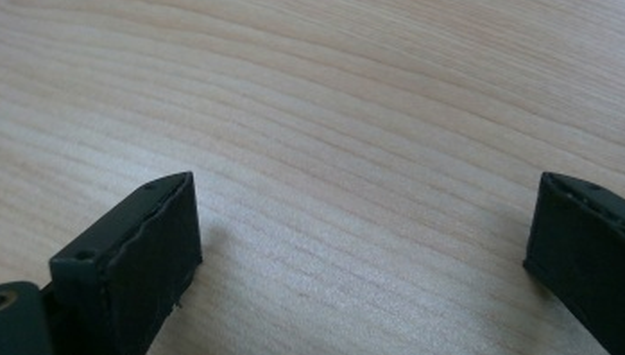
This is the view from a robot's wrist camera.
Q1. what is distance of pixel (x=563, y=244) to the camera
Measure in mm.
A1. 73

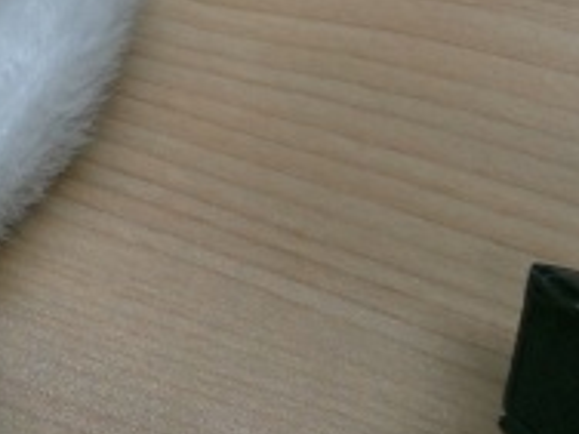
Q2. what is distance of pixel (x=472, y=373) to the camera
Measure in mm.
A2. 108

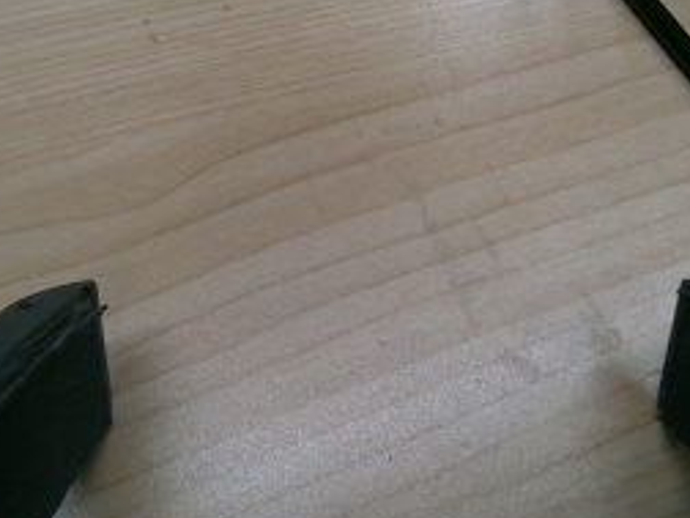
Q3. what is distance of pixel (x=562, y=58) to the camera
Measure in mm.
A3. 138

